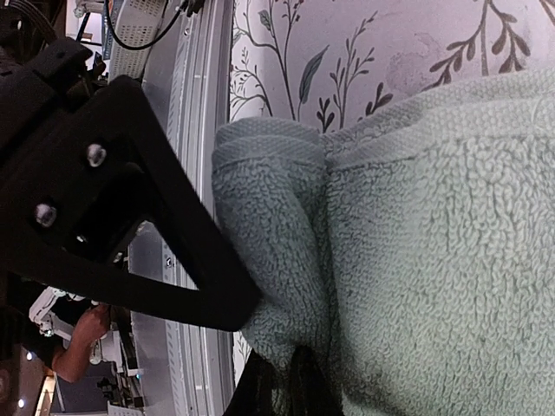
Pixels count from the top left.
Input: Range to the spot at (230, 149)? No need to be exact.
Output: It's 4 inches away.
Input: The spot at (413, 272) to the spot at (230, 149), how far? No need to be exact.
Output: About 3 inches.
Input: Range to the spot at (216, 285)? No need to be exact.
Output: 3 inches or so.
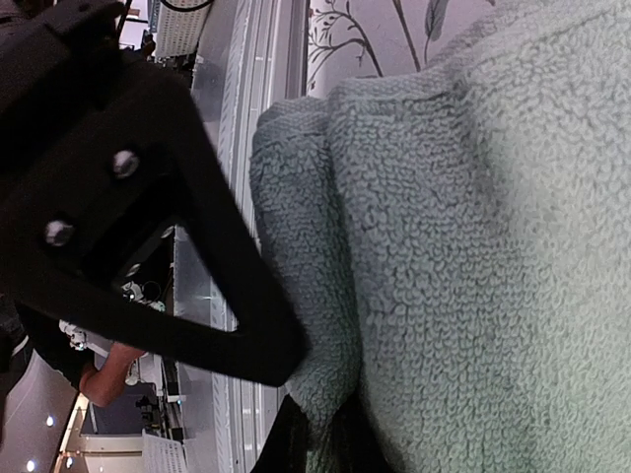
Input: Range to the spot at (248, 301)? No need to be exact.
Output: It's 3 inches away.
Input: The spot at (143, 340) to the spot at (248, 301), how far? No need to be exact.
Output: About 1 inch.
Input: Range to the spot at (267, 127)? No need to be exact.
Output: 3 inches or so.
